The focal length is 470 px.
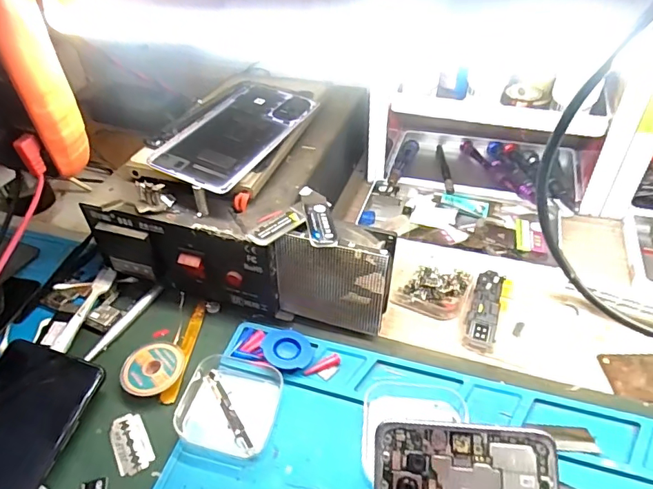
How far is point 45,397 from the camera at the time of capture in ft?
0.993

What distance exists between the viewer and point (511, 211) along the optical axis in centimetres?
47.4

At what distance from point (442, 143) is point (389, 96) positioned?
5.50 inches

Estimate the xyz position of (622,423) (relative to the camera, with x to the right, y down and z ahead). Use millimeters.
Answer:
(182, 111, 309)

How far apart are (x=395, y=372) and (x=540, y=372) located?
0.331 feet

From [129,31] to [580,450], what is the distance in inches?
21.70

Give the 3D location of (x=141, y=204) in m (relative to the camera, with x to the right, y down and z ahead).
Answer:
(-0.138, -0.030, 0.343)

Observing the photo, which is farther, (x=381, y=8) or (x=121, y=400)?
(x=381, y=8)

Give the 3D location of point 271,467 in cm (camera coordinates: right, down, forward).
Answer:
(-3.4, 13.7, 28.9)

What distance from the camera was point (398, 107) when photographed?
454mm

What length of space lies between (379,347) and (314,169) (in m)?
0.149

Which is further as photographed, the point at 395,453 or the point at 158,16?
the point at 158,16

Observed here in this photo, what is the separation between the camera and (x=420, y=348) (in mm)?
360

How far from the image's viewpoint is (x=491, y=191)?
479 mm

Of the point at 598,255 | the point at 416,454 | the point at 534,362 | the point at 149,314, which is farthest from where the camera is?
the point at 598,255

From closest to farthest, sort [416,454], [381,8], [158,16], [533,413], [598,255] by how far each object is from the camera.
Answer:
[416,454], [533,413], [598,255], [158,16], [381,8]

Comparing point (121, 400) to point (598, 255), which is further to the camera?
point (598, 255)

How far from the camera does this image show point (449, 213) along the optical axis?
467mm

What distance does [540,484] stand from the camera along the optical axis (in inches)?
7.94

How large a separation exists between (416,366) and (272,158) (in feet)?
0.614

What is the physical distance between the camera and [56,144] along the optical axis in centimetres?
27.7

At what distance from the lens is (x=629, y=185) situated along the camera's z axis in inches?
17.16

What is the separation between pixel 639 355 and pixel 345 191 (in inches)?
11.19
